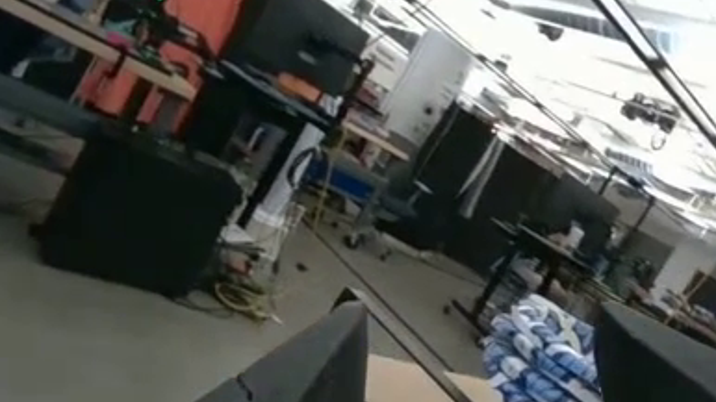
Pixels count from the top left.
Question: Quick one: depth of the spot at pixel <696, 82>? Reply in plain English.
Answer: The camera is 4.68 meters from the spot at pixel <696, 82>.

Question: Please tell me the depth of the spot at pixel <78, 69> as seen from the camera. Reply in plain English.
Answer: Roughly 3.00 meters from the viewpoint.

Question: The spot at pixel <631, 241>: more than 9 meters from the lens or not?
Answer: no

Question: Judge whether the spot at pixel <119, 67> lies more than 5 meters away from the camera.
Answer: no

